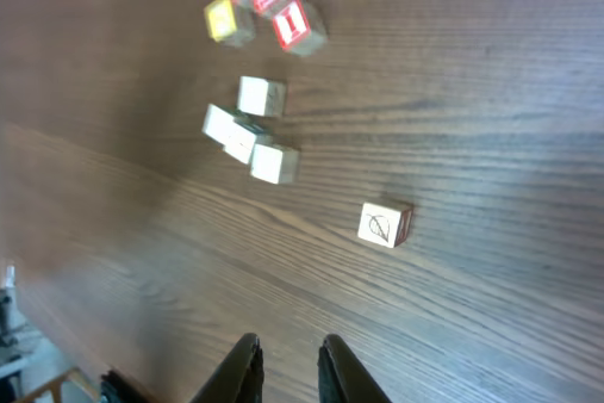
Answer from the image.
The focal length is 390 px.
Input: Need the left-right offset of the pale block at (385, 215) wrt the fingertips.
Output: Probably 71 mm to the right.
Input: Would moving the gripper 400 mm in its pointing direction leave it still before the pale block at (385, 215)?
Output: No.
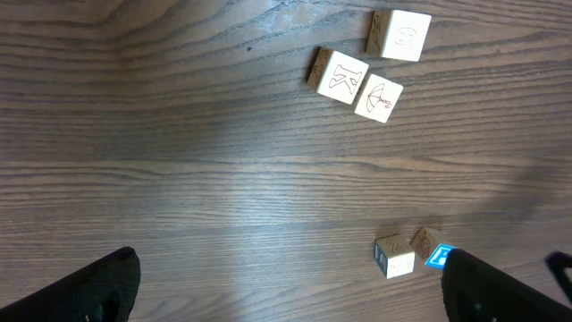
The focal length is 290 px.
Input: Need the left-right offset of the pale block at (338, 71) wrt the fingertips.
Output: Probably 35 mm to the right.
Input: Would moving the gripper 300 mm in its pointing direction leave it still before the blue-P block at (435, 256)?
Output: No.
